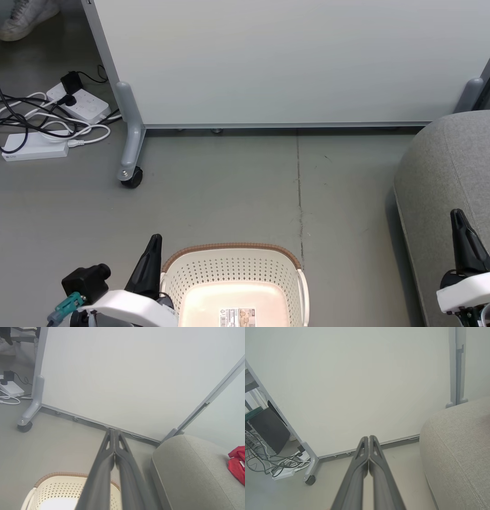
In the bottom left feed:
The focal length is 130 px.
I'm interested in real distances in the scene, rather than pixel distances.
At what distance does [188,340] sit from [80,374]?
54.3cm

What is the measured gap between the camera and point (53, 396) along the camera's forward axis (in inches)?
26.14

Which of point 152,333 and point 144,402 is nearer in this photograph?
point 152,333

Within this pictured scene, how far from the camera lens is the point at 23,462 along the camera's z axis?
18.65 inches

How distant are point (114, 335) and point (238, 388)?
2.772 ft

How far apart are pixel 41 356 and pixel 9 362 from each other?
30.79 inches

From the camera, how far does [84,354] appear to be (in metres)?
0.55

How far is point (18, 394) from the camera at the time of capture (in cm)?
72.5

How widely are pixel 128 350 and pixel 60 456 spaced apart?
0.59 m

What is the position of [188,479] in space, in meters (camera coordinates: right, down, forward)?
(0.256, 0.240, 0.499)

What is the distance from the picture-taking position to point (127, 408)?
78.9 centimetres

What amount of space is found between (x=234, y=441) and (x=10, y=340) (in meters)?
2.23

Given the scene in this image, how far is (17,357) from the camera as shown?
3.581 feet

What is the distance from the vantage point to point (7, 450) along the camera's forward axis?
476 millimetres

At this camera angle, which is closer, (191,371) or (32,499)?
(32,499)

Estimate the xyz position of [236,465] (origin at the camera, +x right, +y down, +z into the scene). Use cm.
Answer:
(42.9, 17.6, 47.5)

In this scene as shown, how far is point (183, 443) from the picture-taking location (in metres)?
0.60

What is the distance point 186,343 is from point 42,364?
2.265 feet

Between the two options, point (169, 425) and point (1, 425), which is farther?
point (169, 425)

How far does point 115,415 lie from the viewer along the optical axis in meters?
0.81

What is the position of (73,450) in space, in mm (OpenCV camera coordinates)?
(-254, 165, 635)

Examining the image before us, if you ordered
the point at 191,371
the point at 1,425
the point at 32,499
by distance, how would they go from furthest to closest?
the point at 191,371 > the point at 1,425 > the point at 32,499

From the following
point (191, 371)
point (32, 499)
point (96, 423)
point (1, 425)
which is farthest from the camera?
point (96, 423)
